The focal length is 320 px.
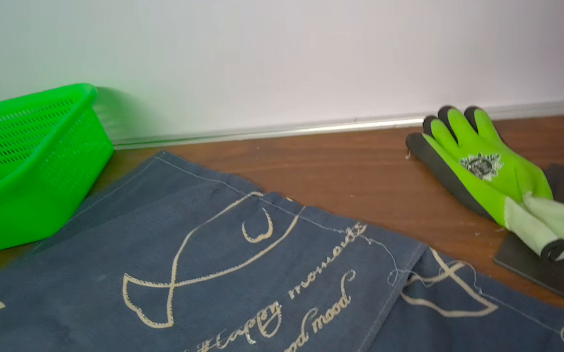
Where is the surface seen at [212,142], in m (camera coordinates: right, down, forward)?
(-0.110, -0.050, 0.581)

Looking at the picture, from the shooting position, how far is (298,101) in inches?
19.60

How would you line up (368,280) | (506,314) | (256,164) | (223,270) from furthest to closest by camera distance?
1. (256,164)
2. (223,270)
3. (368,280)
4. (506,314)

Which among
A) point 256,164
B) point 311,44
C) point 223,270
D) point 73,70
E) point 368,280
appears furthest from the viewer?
point 73,70

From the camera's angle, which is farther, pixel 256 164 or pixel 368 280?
pixel 256 164

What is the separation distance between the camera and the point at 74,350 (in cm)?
35.1

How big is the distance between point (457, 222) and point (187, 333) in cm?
29.2

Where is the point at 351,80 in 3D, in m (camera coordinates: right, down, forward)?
(0.100, -0.123, 0.453)

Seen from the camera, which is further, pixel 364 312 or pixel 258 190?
pixel 258 190

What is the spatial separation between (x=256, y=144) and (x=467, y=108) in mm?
314

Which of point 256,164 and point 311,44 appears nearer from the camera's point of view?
point 311,44

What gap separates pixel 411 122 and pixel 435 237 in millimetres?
202

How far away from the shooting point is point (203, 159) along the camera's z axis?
1.810 ft

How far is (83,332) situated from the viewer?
0.365m

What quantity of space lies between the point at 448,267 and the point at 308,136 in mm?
296

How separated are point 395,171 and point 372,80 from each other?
12.8 centimetres

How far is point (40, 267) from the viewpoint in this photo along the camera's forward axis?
18.70 inches

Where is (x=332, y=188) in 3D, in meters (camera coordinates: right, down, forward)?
(0.068, 0.015, 0.408)

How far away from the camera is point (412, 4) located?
37.4 centimetres

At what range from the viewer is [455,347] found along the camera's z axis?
0.225m

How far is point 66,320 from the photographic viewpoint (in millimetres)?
386

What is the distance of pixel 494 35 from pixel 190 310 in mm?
450

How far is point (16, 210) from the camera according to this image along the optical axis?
484 mm
